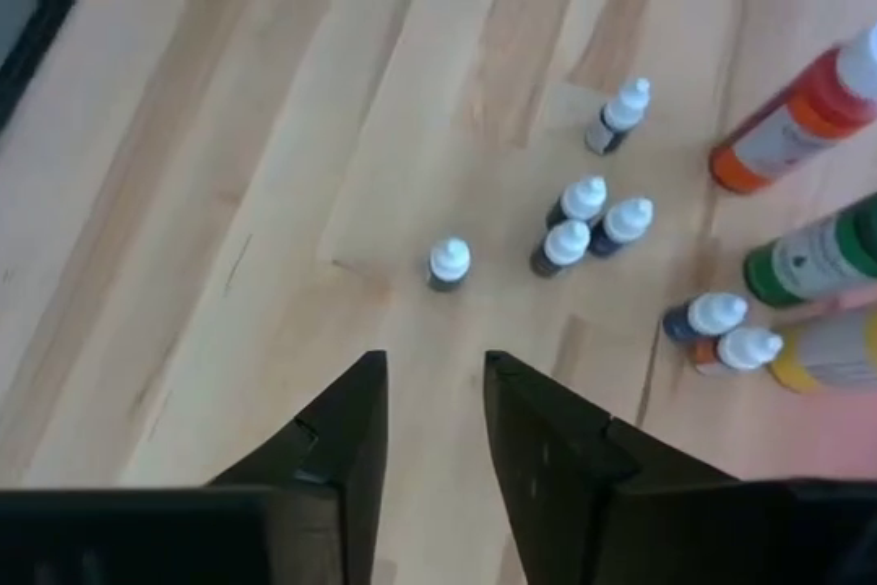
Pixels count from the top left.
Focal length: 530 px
- Pretend the robot grabs the orange-capped bottle near (861, 73) and brings it to the small bottle near (622, 112). Does the gripper carry it left or right in the frame?
= left
- In this image, which way should the gripper move vertically to get farther from the small bottle near (622, 112)? Answer up or down.
= down
- Should the gripper move down or up in the image if it needs to close in on the orange-capped bottle near (861, 73)?
= up
